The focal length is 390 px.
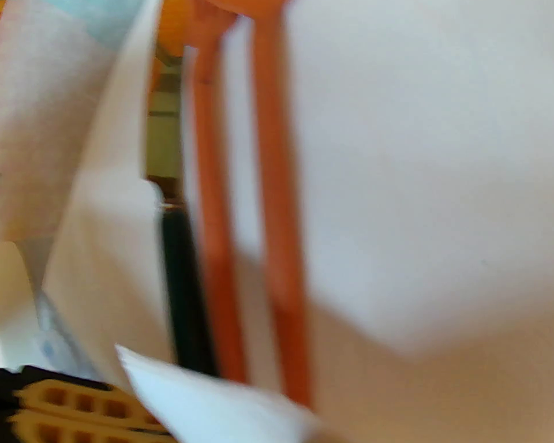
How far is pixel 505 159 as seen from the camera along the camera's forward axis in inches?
2.68

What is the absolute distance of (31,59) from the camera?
232 mm

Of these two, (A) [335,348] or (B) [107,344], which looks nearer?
(A) [335,348]

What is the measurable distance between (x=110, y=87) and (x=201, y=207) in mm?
86

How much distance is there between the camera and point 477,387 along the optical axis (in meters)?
0.071

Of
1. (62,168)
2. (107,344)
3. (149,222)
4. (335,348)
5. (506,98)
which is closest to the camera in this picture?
(506,98)

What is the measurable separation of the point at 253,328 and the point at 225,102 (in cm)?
6.5

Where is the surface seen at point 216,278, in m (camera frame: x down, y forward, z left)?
(0.016, 0.107, 0.017)

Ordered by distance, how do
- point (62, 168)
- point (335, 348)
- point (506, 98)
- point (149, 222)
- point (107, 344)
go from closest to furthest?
point (506, 98) < point (335, 348) < point (149, 222) < point (107, 344) < point (62, 168)

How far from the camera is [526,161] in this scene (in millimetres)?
65

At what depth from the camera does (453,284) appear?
0.245ft

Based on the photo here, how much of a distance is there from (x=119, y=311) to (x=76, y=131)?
0.093 m

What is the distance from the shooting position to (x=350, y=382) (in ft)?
0.290

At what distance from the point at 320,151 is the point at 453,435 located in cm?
7.5

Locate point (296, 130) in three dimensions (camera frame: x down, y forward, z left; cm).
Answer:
(-2.3, 9.6, -0.5)

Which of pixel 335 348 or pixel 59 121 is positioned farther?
pixel 59 121

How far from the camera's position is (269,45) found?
9.6 centimetres

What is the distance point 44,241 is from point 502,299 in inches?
8.92

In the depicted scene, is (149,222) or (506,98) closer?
(506,98)

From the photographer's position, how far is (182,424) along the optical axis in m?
0.089

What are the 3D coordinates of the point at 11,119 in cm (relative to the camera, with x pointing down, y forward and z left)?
(-9.3, 25.3, 22.1)

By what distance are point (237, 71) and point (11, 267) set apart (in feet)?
0.690

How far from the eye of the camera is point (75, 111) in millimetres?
172
